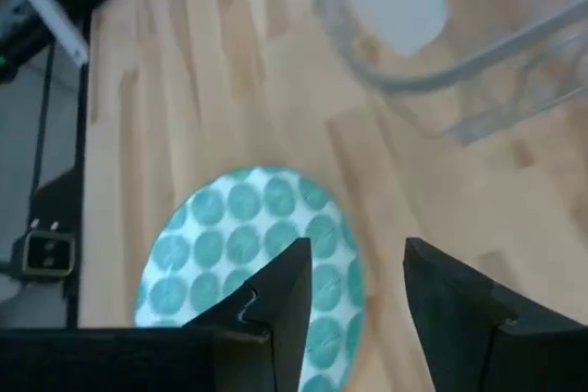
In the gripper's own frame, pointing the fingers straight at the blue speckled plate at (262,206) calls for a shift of 7.2 cm to the left and 5.8 cm down.
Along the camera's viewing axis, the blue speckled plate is 29.6 cm out.
